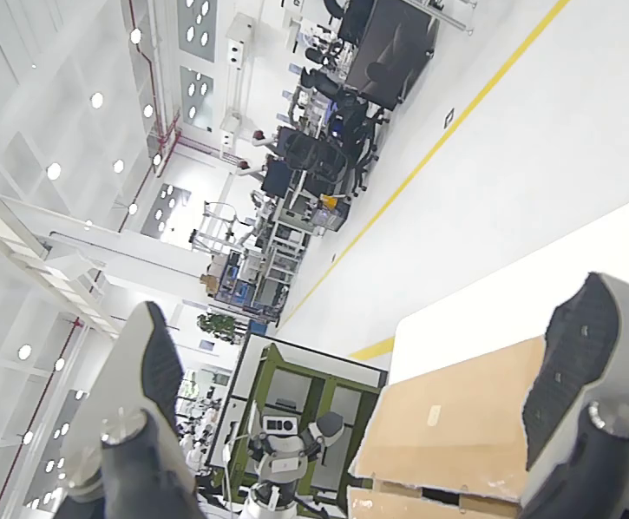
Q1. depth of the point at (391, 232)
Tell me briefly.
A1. From where the picture was taken, the point at (391, 232) is about 3.32m away.

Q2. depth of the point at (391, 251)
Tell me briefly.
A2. From where the picture was taken, the point at (391, 251) is about 3.16m away.

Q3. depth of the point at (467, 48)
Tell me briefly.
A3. From where the picture was taken, the point at (467, 48) is about 3.05m away.

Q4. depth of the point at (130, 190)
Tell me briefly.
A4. From where the picture was taken, the point at (130, 190) is about 6.65m away.

